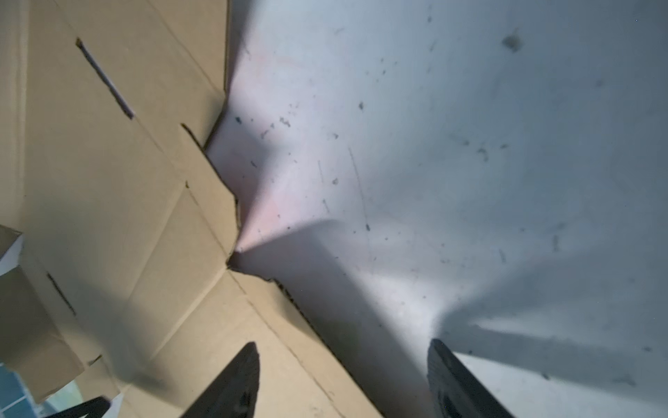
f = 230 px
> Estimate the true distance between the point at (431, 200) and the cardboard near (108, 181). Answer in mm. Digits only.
223
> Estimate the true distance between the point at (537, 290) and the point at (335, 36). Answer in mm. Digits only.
110
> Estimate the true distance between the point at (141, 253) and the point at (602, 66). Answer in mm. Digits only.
258
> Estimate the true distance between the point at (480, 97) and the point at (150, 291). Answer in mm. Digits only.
244
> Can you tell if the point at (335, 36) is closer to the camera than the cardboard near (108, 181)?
yes
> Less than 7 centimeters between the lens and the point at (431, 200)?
no
